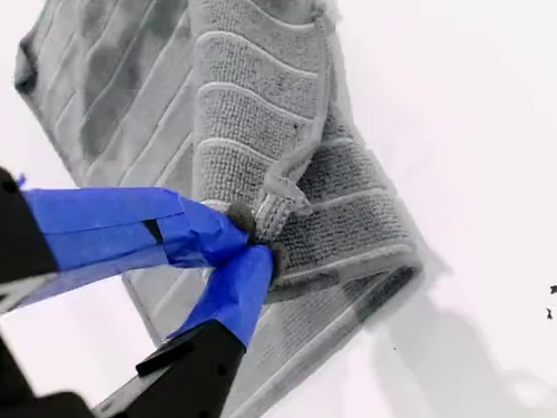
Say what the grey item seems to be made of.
Woven, towel-like fabric
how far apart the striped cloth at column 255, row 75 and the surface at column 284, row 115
18 mm.
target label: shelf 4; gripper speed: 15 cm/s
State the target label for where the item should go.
Shelf 4
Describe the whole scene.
A gripper with blue-wrapped fingers is pinching a folded grey cloth. The cloth lies on a plain white surface, with soft shadows to its right and a couple of small dark marks near the right edge.
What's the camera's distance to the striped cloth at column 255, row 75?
184 mm.
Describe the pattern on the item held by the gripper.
It has thin, light parallel stripes running across a grey background.
